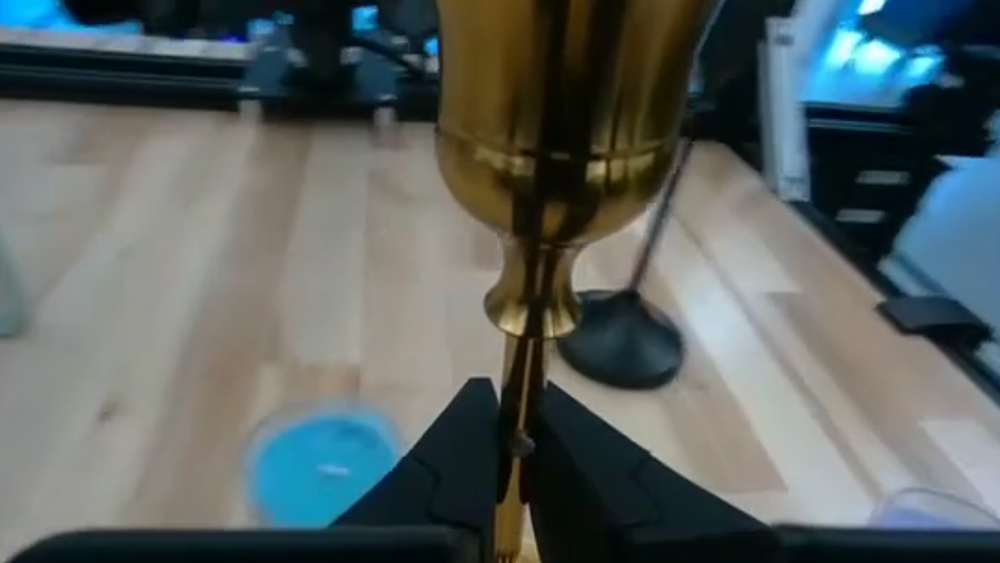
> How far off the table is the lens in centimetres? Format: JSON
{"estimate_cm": 19.8}
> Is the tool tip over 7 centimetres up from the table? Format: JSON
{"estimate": true}
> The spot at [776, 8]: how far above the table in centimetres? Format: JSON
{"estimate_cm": 11.6}
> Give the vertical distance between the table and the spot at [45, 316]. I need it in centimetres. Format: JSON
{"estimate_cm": 0.0}
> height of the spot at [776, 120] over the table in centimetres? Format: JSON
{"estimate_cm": 4.4}
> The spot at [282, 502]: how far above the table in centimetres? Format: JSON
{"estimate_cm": 3.8}
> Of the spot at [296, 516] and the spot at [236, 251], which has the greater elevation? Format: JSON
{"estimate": "spot at [296, 516]"}
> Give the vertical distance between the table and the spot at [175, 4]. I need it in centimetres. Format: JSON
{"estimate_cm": 13.5}
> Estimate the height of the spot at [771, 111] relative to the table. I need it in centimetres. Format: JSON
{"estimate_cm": 4.8}
